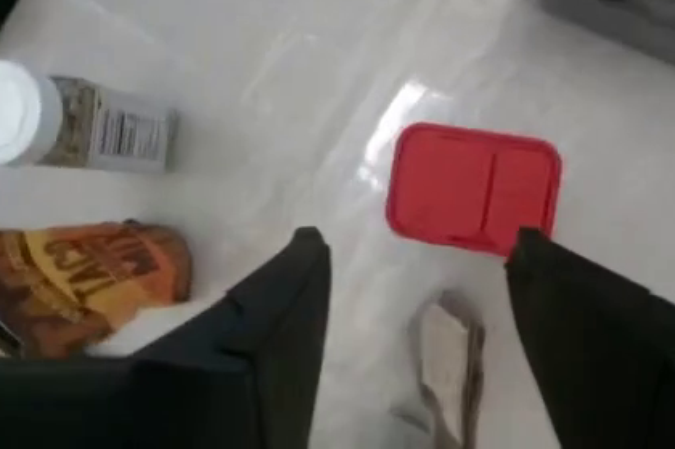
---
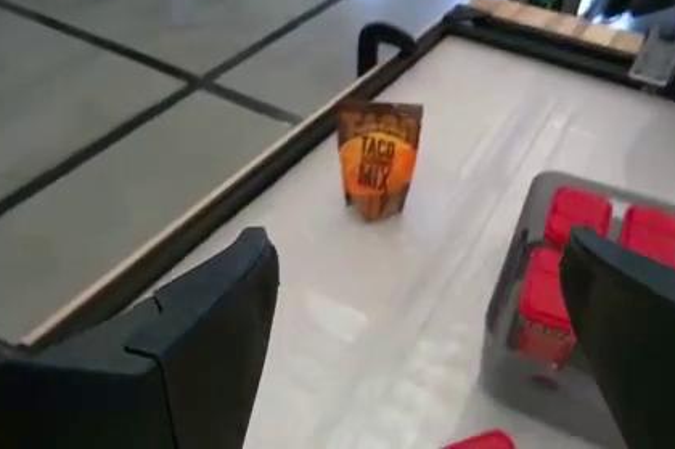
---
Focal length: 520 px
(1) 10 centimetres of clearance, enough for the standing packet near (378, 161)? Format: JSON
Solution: {"estimate": true}
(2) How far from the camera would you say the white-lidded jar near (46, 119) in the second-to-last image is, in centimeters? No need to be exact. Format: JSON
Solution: {"estimate_cm": 22}
